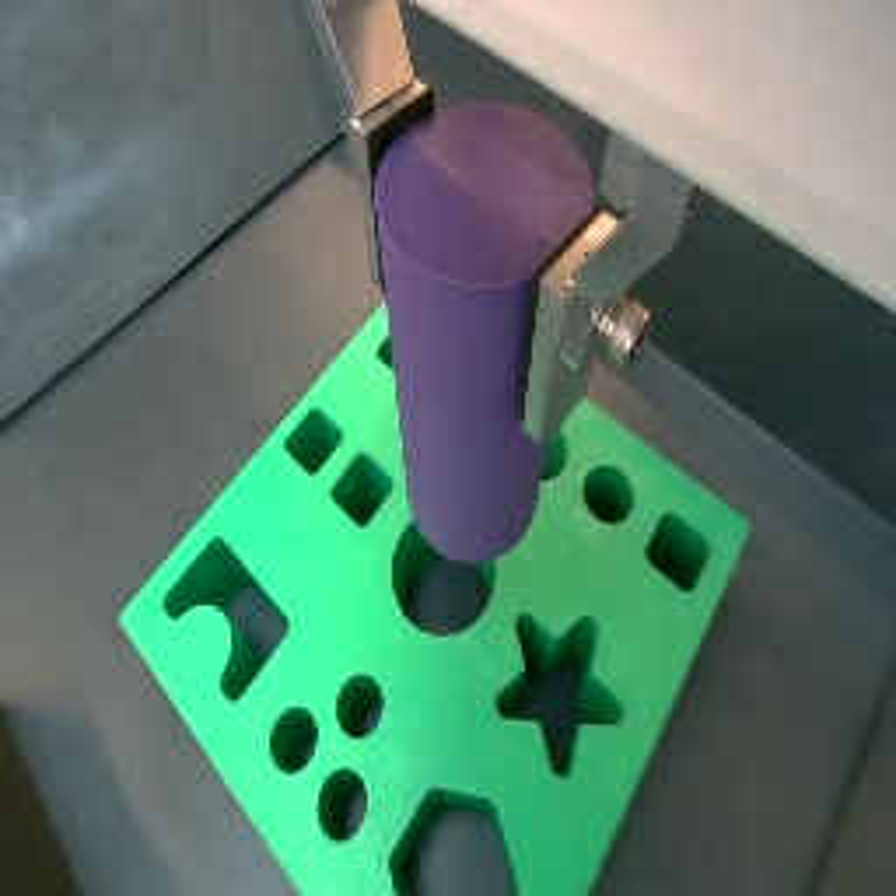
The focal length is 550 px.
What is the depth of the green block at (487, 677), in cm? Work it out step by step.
Real size ≈ 23.0 cm
Endpoints: (232, 486), (635, 788)
Apparent size = √((635 − 232)² + (788 − 486)²) = 504 px
Distance = focal length × real size ÷ apparent size = 550 × 23.0 ÷ 504 = 25.1 cm
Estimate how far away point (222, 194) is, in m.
0.465
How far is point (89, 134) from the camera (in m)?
0.417
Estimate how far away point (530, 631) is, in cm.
27.5
